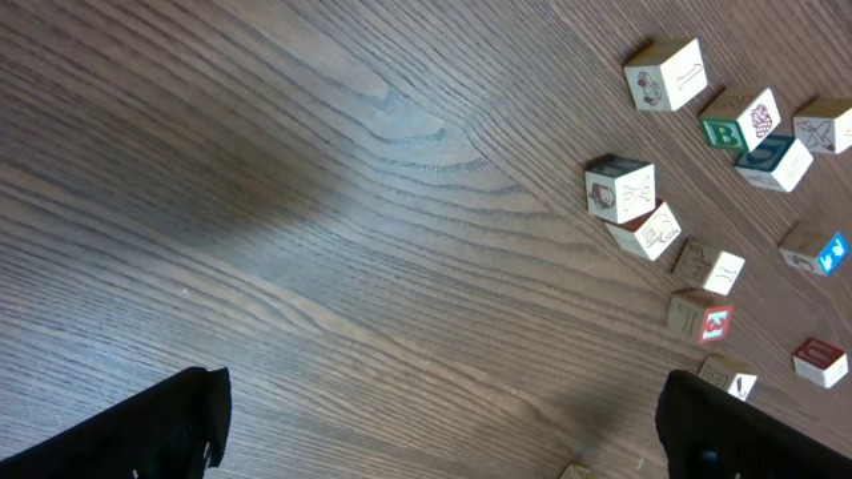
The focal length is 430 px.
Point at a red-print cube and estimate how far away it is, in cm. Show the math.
Position in the image: (820, 365)
Edges: (811, 381), (829, 345)
Apparent size = √((829 − 811)² + (381 − 345)²) = 40 px
True size ≈ 4.1 cm
Distance = focal length × true size ÷ apparent size = 430 × 4.1 ÷ 40 = 44.1 cm
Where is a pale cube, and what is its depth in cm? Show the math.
Position in the image: (740, 117)
Edges: (719, 96), (762, 140)
Apparent size = √((762 − 719)² + (140 − 96)²) = 62 px
True size ≈ 4.1 cm
Distance = focal length × true size ÷ apparent size = 430 × 4.1 ÷ 62 = 28.4 cm
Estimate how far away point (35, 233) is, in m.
0.193
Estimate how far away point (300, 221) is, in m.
0.233
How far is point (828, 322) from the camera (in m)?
0.469
